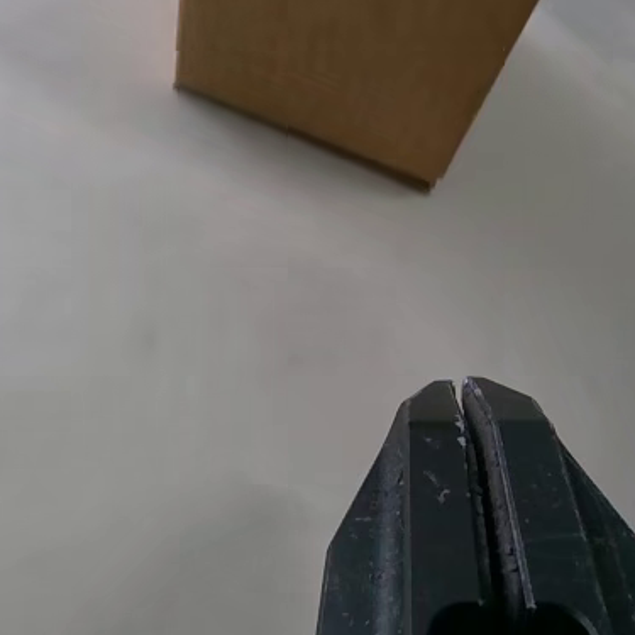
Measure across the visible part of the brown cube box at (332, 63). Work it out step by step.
Physical size ≈ 7.3 cm
Edge pixels: (178, 63), (502, 63)
Size in pixels = 502 - 178 = 324 px
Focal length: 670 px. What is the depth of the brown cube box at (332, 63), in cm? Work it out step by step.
Distance from the camera = focal length × physical size / size in pixels = 670 × 7.3 / 324 = 15.1 cm
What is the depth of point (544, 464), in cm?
7.0
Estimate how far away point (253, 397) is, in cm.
12.4
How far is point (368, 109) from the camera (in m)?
0.157
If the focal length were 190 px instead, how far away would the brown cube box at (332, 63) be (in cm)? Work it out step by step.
Distance from the camera = focal length × physical size / size in pixels = 190 × 7.3 / 324 = 4.3 cm
